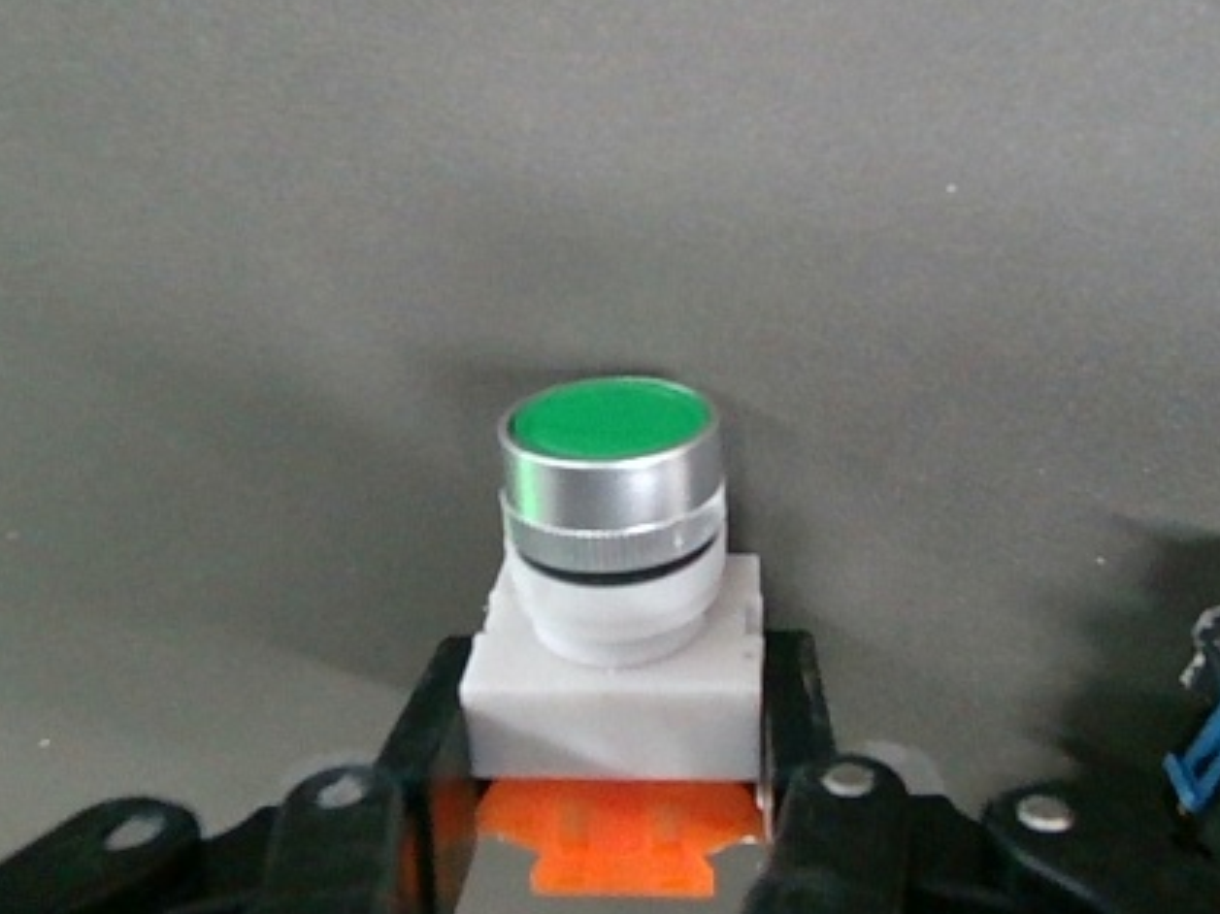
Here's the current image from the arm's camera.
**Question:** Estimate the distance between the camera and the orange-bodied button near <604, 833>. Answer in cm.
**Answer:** 14.4 centimeters

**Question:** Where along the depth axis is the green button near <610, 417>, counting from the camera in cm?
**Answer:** 13.9 centimeters

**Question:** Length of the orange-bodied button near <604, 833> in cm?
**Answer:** 3.1 centimeters

